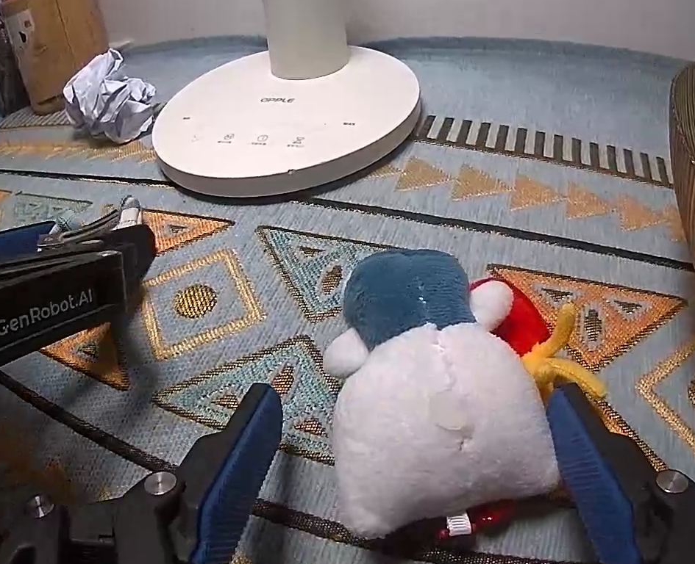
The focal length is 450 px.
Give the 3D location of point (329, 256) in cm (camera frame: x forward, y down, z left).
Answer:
(18.2, -1.0, 0.7)

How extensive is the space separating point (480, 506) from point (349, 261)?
106 mm

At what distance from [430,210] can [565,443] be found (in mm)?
124

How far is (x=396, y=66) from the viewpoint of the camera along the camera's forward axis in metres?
0.255

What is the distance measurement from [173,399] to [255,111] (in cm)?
15.9

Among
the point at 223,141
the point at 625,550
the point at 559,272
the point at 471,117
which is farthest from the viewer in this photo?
the point at 471,117

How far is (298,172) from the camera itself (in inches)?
7.73

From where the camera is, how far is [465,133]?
0.758 feet

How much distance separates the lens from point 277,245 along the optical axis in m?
0.189

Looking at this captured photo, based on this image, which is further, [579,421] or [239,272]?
[239,272]

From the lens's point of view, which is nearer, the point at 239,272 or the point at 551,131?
the point at 239,272

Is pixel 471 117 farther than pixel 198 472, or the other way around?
pixel 471 117

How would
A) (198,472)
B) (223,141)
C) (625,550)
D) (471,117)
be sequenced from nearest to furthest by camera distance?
(625,550), (198,472), (223,141), (471,117)

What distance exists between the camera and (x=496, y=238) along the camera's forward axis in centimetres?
18.0

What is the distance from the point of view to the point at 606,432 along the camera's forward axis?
0.082 meters

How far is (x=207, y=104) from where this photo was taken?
9.77 inches

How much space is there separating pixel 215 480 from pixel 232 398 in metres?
0.071

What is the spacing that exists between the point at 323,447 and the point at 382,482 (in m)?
0.040

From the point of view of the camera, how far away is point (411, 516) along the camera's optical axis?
9.8 cm

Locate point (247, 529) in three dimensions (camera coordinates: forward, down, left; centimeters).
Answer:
(11.8, 7.3, 3.2)

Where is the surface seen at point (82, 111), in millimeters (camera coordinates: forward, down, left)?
(245, -108, 178)

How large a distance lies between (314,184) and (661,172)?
18.6 centimetres

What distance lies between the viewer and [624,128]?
0.743 ft
